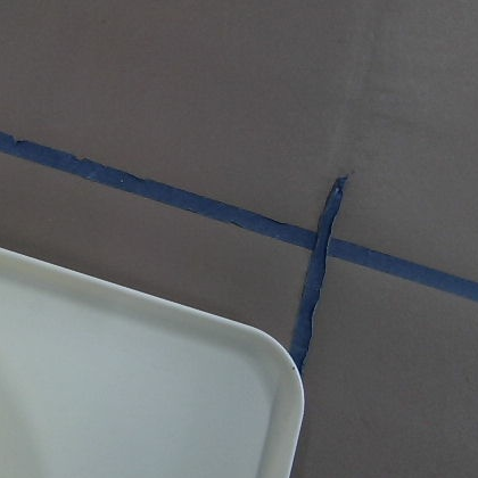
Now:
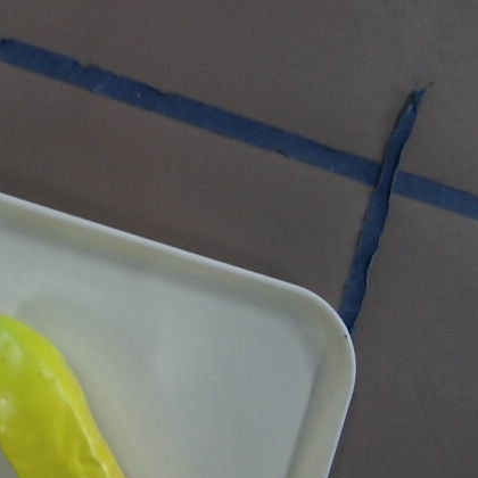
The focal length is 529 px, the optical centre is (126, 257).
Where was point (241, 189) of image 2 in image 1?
[204, 251]
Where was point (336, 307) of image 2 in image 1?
[286, 346]
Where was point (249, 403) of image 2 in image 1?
[217, 430]
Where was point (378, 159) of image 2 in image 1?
[314, 229]
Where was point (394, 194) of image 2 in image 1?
[329, 256]
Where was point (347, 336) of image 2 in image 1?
[295, 368]
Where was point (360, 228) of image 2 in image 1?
[303, 283]
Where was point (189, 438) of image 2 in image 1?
[165, 461]
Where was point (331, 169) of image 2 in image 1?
[276, 236]
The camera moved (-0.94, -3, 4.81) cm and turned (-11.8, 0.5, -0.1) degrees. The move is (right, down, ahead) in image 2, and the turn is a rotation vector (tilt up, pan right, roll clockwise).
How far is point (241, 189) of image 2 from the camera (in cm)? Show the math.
In image 1: (204, 251)
Lens distortion: small
With the camera's turn undone = (204, 251) rotated by (11.8, -0.5, 0.1) degrees = (201, 140)
Disparity in y = 140 - 189 = -49 px
Pixels from centre = 140 - 257 = -117 px
Depth = (focal length · move down - pixels from centre · move ahead) / disparity = (529 · (-3) - (-117) · 4.81) / (-49) = (-1587 - (-562.77)) / (-49) = -1024.23 / (-49) = 20.9 cm
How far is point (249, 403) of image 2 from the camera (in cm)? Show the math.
In image 1: (217, 430)
Lens distortion: small
With the camera's turn undone = (217, 430) rotated by (11.8, -0.5, 0.1) degrees = (208, 315)
Disparity in y = 315 - 403 = -88 px
Pixels from centre = 315 - 257 = 58 px
Depth = (focal length · move down - pixels from centre · move ahead) / disparity = (529 · (-3) - 58 · 4.81) / (-88) = (-1587 - 278.98) / (-88) = -1865.98 / (-88) = 21.2 cm
